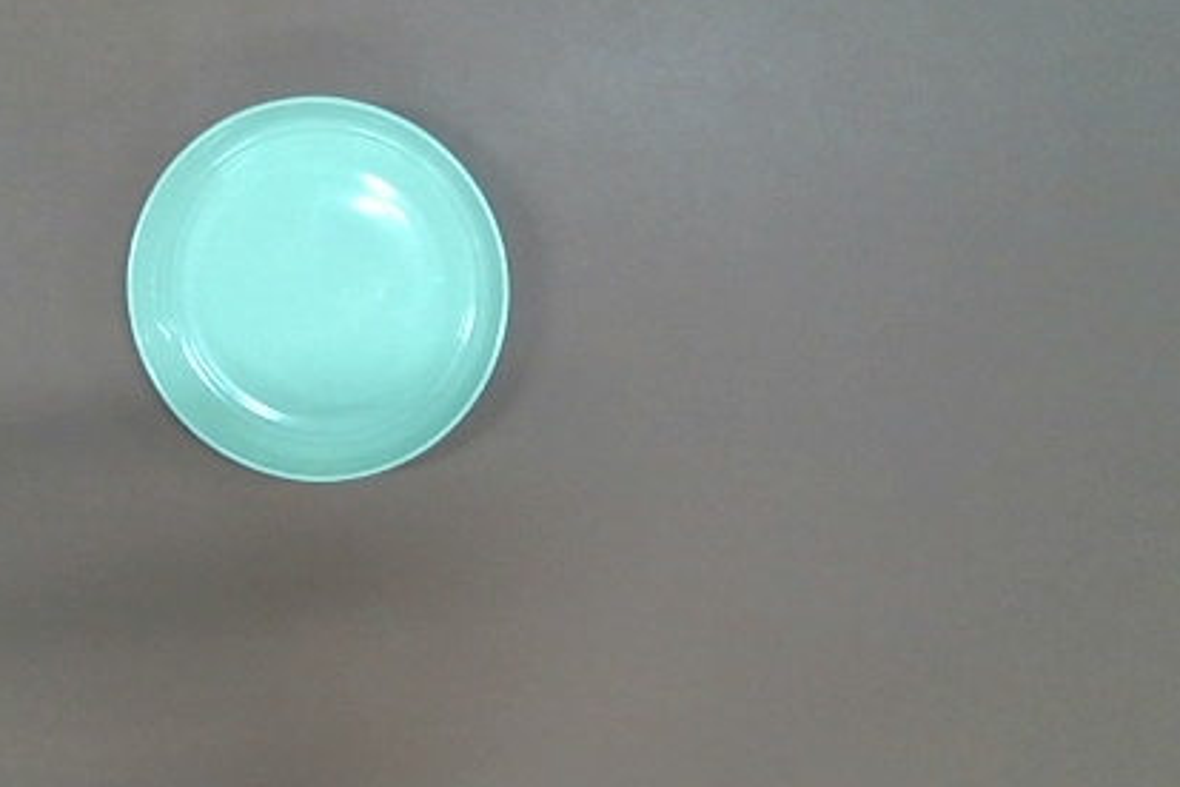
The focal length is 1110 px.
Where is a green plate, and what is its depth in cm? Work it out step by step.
Position in the image: (317, 295)
Edge pixels: (316, 98), (316, 480)
Apparent span = 480 − 98 = 382 px
Physical span ≈ 19.8 cm
Depth = focal length × physical span / apparent span = 1110 × 19.8 / 382 = 57.5 cm
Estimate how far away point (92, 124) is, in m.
0.58
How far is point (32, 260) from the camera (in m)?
0.60
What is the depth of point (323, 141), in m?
0.57
